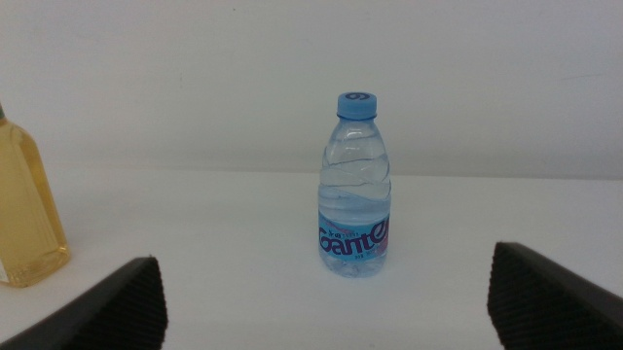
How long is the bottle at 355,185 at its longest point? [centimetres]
16.0 centimetres.
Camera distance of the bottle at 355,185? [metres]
0.348 metres.
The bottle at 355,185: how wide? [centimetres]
5.9 centimetres.
